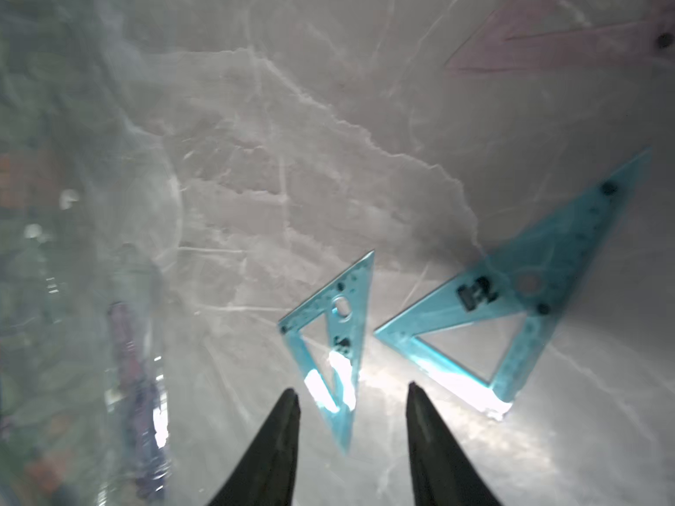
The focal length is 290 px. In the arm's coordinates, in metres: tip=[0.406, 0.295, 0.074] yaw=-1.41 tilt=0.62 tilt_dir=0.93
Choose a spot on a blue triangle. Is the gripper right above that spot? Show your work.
Blue triangle: pixel (349, 286)
Going straight down, the gripper lands at: (397, 341)
Gap right in the picture ≈ -0.027 m
Gap up in the picture ≈ 0.024 m
Picture right, in the arm's axes = (cos(yaw), sin(yaw)) = (cos(-1.41), sin(-1.41)) = (0.160, -0.987)
Picture up, in the arm's axes = (-sin(yaw), cos(yaw)) = (0.987, 0.160)
Move = gap right · picture right + gap up · picture up = -0.027 · (0.160, -0.987) + 0.024 · (0.987, 0.160) = (0.019, 0.030) m
New position = tip + move = (0.406, 0.295) + (0.019, 0.030) = (0.425, 0.325) m
Length of the move = √(0.019² + 0.030²) = 0.036 m
Lined up (within 0.02 m)? 0.036 ≥ 0.02, so no
